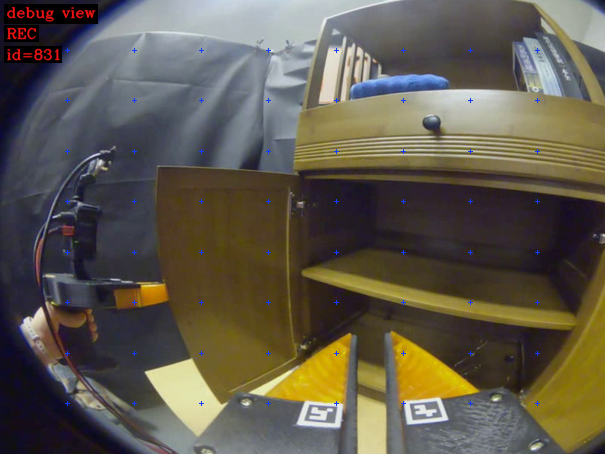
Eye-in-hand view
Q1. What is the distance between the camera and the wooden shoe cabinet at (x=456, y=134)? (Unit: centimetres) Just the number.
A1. 23.8

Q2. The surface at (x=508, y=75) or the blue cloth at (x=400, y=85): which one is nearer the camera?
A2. blue cloth at (x=400, y=85)

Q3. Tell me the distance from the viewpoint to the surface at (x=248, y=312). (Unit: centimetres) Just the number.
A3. 40.8

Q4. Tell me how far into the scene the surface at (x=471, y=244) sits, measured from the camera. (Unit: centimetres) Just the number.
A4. 49.6

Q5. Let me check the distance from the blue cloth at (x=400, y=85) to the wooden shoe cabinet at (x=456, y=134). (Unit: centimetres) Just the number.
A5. 14.3

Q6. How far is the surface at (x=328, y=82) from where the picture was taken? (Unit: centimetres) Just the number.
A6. 74.6

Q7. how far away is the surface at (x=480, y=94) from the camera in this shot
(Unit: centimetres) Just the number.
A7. 20.9

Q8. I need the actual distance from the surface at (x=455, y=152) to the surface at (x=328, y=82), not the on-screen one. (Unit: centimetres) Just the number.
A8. 71.1

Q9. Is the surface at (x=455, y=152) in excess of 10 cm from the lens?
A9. yes

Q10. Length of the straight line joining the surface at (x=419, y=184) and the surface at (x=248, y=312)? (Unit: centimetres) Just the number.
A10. 53.8

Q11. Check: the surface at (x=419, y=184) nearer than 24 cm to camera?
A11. no

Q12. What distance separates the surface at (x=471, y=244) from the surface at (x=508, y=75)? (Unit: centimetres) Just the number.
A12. 59.9

